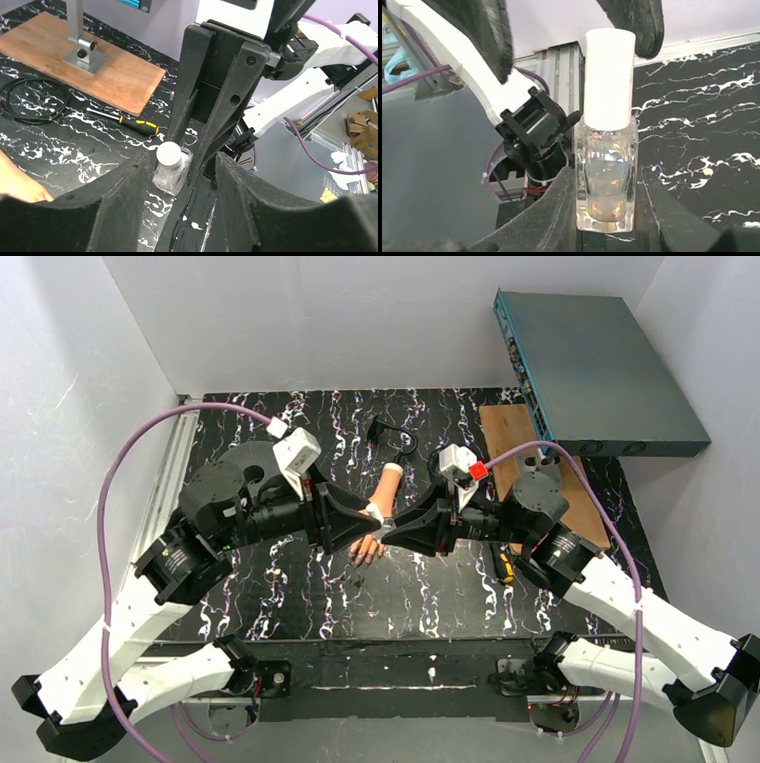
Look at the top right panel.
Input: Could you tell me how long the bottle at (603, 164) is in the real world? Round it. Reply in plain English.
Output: It's 0.07 meters long.
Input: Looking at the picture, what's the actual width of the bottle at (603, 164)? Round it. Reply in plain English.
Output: It's about 0.02 meters across.
